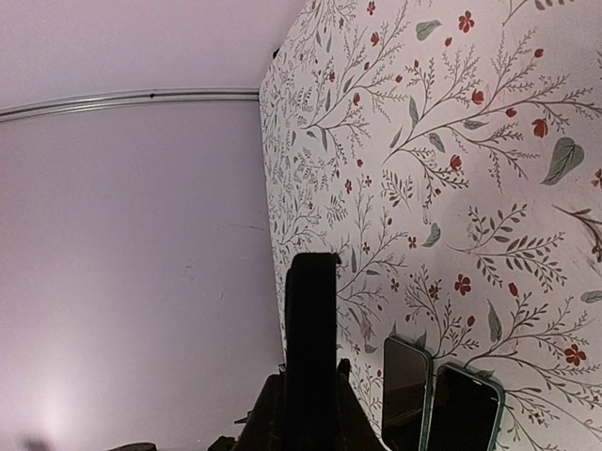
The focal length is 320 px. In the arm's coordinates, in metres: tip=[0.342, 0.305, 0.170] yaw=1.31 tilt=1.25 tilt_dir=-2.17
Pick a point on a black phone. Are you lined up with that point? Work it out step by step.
Black phone: at (468, 399)
Going straight down, the gripper lands at: (558, 295)
Gap right in the image ~ -0.053 m
Gap up in the image ~ -0.102 m
Image right, in the arm's axes = (cos(yaw), sin(yaw)) = (cos(1.31), sin(1.31)) = (0.258, 0.966)
Image up, in the arm's axes = (-sin(yaw), cos(yaw)) = (-0.966, 0.258)
Move = gap right * image right + gap up * image up = -0.053 * (0.258, 0.966) + (-0.102) * (-0.966, 0.258) = (0.085, -0.078) m
Target = tip + move = (0.342, 0.305) + (0.085, -0.078) = (0.427, 0.227) m
Length of the move = sqrt(0.085**2 + (-0.078)**2) = 0.115 m
Lined up (within 0.02 m)? 0.115 >= 0.02, so no
